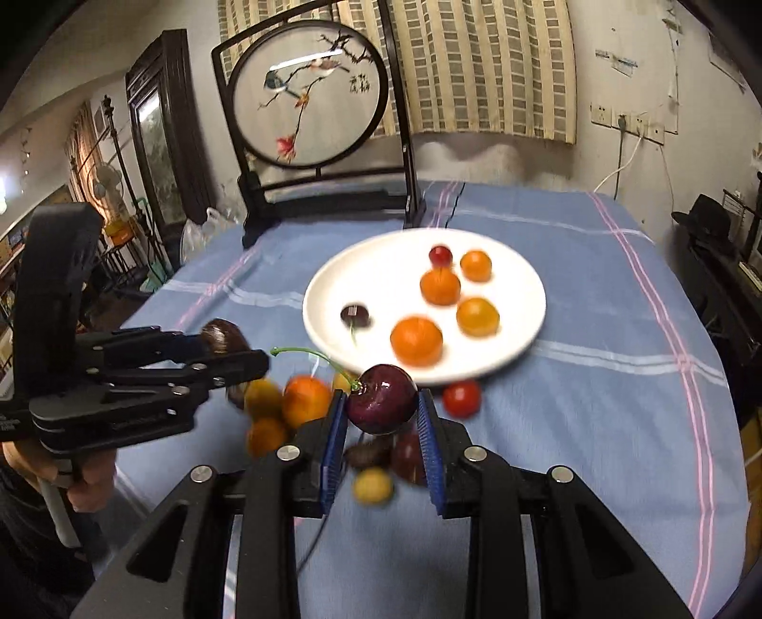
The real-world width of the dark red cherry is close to 3 centimetres.
